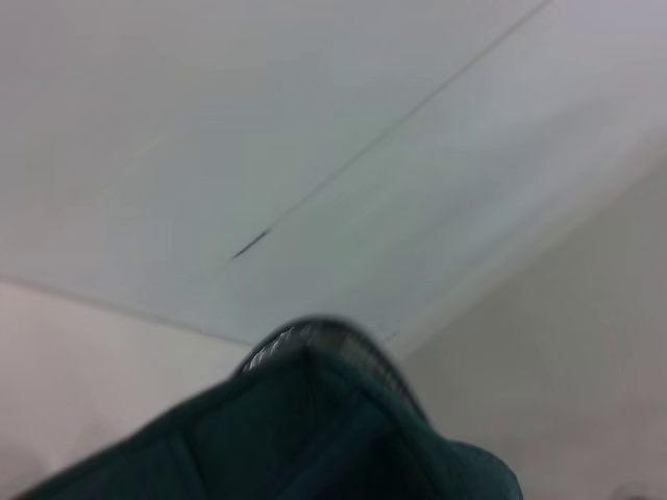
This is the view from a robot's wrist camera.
Distance from camera: which is greater, the pale wall @ 313,125 or the surface at 125,164?
Of the pale wall @ 313,125 and the surface at 125,164, the one farther from the camera is the pale wall @ 313,125.
Report the depth value at the surface at 189,139. Use centimetres. Round it.
The distance between the lens and the surface at 189,139 is 45 centimeters.
Estimate the distance from the camera to the surface at 574,297. Use centimetres. Round it.
The surface at 574,297 has a depth from the camera of 147 centimeters.
Depth of the surface at 278,135 from the viewer, in centimetres? Round it.
The photo places the surface at 278,135 at a depth of 51 centimeters.
From the surface at 385,240, how far is the surface at 636,126, in centimetres? Round it.
The vector from the surface at 385,240 to the surface at 636,126 has a length of 55 centimeters.
Estimate depth: the surface at 385,240. Use centimetres. Round it.
The surface at 385,240 is at a depth of 83 centimeters.
The surface at 636,126 or the surface at 62,151, farther from camera?
Of the surface at 636,126 and the surface at 62,151, the more distant from the viewpoint is the surface at 636,126.
What's the distance between the pale wall @ 313,125 and the surface at 574,297, in centimetres? Round it.
The pale wall @ 313,125 and the surface at 574,297 are 113 centimeters apart.
